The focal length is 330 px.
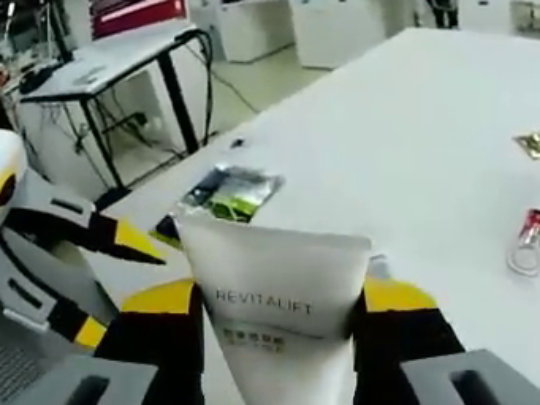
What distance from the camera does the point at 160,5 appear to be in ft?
1.72

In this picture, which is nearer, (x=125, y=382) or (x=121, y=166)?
(x=125, y=382)

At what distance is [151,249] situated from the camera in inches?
9.71

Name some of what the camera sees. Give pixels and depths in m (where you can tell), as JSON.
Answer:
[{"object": "white tube marked REVITALIFT", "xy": [282, 356], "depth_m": 0.112}, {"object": "green packet", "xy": [231, 190], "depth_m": 0.428}, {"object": "small sachet", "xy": [539, 144], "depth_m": 0.356}, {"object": "red band", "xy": [531, 231]}]

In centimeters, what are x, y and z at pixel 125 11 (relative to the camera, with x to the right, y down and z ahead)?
(-31.2, -38.8, 57.6)

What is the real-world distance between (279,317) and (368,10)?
2841 mm

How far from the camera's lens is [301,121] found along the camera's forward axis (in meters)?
0.56

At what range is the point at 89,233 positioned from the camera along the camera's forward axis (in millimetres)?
221

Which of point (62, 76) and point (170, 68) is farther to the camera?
point (170, 68)

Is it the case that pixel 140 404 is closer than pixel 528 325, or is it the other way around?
pixel 140 404

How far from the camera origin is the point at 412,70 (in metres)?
0.65

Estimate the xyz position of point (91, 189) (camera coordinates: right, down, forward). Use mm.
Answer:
(-1006, -37, 1704)

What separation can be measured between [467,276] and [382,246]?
90 mm

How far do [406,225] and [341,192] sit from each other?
9.4 cm

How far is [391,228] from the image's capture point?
1.068ft

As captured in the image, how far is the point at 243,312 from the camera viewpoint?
0.11 meters

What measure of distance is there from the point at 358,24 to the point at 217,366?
9.268 ft

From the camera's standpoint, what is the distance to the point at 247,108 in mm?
2551
